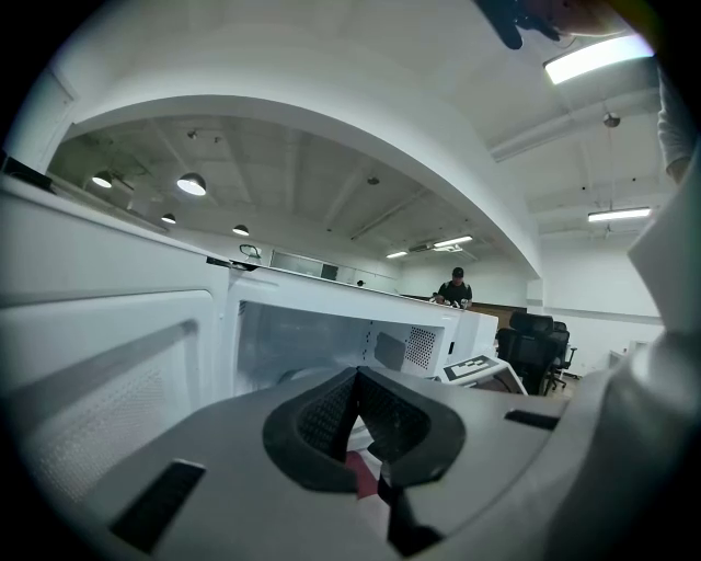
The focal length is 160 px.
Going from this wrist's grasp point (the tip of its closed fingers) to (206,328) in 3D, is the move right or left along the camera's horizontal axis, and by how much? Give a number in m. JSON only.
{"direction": "left", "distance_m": 0.104}

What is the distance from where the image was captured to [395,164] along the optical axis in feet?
3.97

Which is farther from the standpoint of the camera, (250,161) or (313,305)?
(250,161)

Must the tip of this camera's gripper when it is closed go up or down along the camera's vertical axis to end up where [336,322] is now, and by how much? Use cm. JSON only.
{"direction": "down", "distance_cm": 5.3}

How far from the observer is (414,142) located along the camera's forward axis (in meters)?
1.12

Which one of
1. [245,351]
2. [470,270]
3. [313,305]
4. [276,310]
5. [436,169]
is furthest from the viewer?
[470,270]

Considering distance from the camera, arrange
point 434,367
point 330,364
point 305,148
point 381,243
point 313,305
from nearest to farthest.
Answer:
point 313,305, point 434,367, point 330,364, point 305,148, point 381,243

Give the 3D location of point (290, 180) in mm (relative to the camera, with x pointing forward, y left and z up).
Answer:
(3511, 1509, 2520)

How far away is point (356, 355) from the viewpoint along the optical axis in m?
0.46

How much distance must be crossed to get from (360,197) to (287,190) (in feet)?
6.51

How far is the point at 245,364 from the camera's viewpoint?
271 mm

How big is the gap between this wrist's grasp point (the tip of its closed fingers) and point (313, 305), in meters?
0.07

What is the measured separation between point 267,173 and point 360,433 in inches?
184.91

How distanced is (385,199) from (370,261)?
262.0 centimetres

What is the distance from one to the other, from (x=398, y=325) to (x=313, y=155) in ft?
11.77

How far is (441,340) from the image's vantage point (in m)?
0.24

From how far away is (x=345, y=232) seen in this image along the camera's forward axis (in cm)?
578.7

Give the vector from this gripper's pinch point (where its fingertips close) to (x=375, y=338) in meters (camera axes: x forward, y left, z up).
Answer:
(0.305, -0.050, -0.089)

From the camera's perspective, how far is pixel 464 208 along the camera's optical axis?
1.52 metres

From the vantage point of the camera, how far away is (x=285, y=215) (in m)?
5.12

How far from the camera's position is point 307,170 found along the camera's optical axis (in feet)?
10.28

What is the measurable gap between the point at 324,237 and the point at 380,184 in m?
2.89

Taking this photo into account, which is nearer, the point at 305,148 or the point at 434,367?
the point at 434,367

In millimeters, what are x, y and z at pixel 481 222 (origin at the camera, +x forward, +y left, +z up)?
(1650, -1566, 737)

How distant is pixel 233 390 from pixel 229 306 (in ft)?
0.30

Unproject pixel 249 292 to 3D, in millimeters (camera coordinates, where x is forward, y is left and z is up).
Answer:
(128, 89, -7)

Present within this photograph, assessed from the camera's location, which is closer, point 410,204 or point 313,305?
point 313,305
